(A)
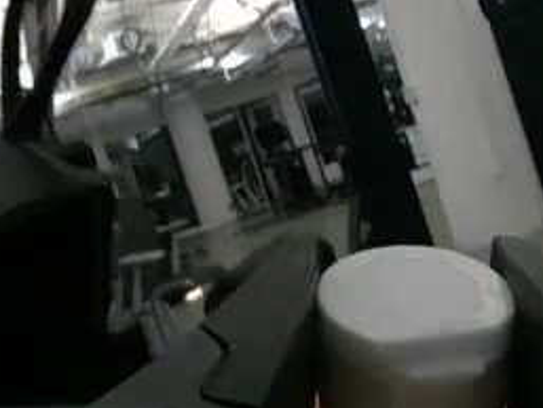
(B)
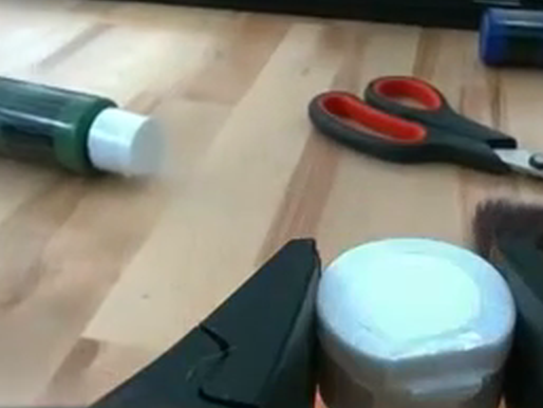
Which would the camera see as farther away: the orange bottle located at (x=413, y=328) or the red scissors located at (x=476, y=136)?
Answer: The red scissors.
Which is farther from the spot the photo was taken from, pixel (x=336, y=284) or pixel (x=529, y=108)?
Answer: Pixel (x=529, y=108).
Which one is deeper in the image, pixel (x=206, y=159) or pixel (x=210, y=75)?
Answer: Pixel (x=210, y=75).
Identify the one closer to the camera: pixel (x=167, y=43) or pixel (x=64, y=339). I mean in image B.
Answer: Pixel (x=64, y=339).
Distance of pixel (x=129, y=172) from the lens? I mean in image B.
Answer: 28.8 cm.
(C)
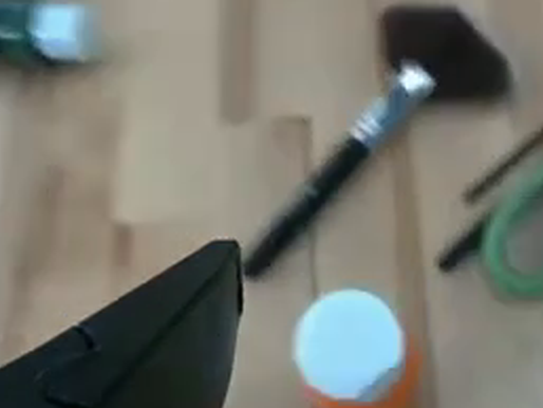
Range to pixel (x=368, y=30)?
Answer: 31.5 cm.
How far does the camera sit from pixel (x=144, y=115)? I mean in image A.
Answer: 465.3 cm.
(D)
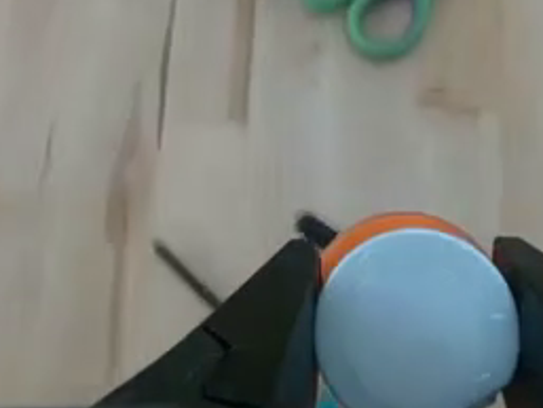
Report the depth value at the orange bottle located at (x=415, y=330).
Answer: 8.8 cm.
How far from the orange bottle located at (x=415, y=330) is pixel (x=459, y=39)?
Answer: 29.9 cm.
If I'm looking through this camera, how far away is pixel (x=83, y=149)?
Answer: 35.4 cm.
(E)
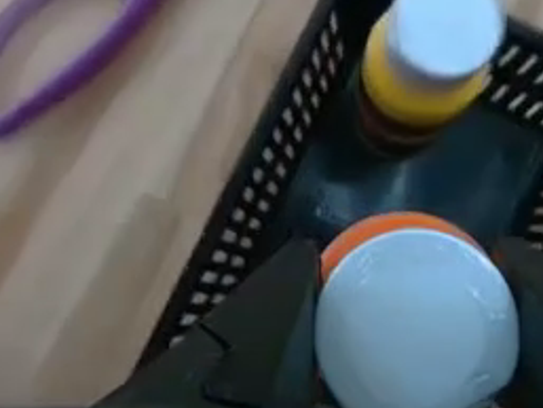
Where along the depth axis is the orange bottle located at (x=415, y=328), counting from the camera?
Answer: 8.5 cm.
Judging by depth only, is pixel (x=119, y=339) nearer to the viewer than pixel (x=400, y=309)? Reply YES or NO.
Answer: NO.
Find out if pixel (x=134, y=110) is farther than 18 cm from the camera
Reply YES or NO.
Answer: YES.
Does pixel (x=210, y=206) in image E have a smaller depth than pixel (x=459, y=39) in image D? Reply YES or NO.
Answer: YES.
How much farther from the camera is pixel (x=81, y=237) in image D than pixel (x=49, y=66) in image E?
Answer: 9.2 cm.
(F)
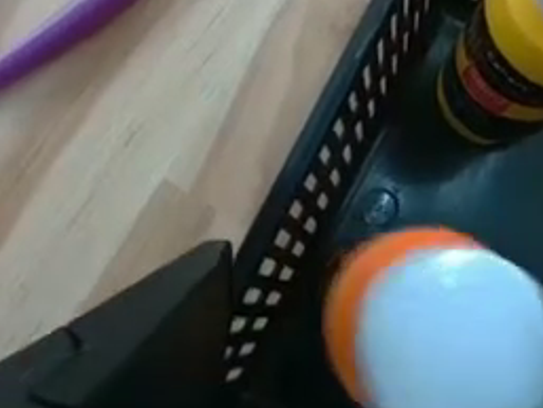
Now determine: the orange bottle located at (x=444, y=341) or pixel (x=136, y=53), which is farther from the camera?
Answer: Pixel (x=136, y=53).
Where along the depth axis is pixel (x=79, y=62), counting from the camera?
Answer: 19.3 cm.
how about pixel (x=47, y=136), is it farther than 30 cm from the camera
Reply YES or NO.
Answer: NO.
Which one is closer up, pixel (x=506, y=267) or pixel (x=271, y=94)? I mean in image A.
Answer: Pixel (x=506, y=267).
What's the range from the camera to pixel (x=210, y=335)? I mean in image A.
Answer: 7.5 cm.
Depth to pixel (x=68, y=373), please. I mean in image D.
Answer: 33.3 cm.
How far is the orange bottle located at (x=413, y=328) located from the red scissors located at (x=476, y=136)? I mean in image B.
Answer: 24.5 cm.
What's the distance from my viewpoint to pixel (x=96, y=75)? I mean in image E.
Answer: 25.3 cm.
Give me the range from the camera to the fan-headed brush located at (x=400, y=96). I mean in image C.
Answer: 28.8 cm.
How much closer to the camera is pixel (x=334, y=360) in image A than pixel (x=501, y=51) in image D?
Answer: 26.7 cm.
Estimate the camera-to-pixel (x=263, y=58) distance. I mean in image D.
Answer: 35.9 cm.
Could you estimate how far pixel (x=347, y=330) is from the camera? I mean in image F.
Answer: 9.6 cm.
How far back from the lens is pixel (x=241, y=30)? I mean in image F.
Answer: 19.3 cm.
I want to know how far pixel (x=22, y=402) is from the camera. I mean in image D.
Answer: 33.2 cm.
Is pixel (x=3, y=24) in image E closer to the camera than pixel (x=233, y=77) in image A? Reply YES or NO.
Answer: YES.
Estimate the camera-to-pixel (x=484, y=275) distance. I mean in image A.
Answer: 9.1 cm.
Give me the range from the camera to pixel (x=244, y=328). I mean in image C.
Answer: 27.5 cm.
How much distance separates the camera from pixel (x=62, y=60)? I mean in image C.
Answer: 34.4 cm.
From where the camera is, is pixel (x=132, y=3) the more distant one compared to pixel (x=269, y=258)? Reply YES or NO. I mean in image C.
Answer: YES.
